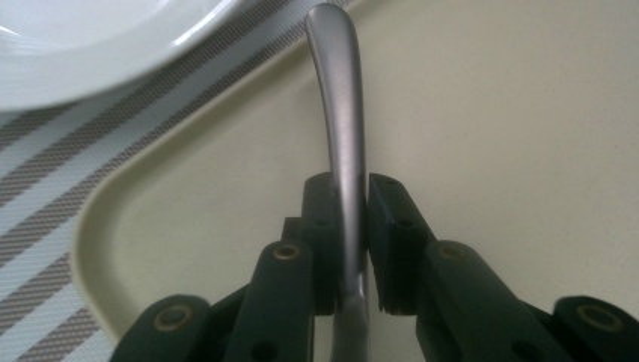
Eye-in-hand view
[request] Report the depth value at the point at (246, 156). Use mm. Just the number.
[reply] 143
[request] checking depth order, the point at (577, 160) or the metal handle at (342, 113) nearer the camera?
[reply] metal handle at (342, 113)
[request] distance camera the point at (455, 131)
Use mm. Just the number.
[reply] 152
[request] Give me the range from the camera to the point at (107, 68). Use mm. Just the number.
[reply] 121
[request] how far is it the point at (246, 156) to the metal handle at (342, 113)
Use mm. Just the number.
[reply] 60
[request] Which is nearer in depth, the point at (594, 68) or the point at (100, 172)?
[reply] point at (100, 172)
